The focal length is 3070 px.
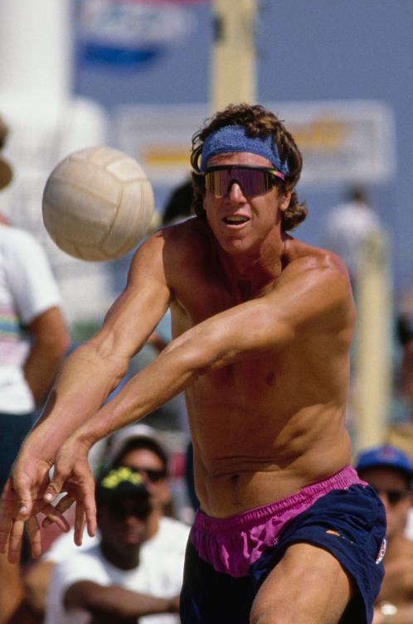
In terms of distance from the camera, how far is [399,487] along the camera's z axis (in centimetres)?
1144

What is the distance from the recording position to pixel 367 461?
11.5m

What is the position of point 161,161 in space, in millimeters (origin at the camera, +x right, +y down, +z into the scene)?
(-570, -1905, 38869)

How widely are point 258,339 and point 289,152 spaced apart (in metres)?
0.69

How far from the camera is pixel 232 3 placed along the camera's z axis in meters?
14.2

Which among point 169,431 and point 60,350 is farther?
point 169,431

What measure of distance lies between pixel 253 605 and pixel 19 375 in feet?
15.0

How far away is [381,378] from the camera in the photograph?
800 inches

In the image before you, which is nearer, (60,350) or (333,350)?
(333,350)

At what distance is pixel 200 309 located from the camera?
722cm

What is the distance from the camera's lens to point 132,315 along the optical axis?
6.84 meters

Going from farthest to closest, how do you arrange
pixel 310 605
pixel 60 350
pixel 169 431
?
pixel 169 431 > pixel 60 350 > pixel 310 605

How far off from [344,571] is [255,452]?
560 mm

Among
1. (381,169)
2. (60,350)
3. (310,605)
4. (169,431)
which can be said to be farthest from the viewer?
(381,169)

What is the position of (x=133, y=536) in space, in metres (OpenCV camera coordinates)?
(-0.28, 0.86, 11.74)

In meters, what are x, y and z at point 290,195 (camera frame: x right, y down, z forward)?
(0.20, -0.28, 7.30)

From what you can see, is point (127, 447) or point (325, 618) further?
point (127, 447)

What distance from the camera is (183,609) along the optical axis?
736 cm

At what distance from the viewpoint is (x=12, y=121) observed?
57494mm

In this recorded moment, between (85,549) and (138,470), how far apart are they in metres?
0.37

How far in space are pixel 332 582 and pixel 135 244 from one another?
1.81m

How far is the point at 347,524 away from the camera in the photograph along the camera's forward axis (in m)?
6.94

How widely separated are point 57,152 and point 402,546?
2643cm
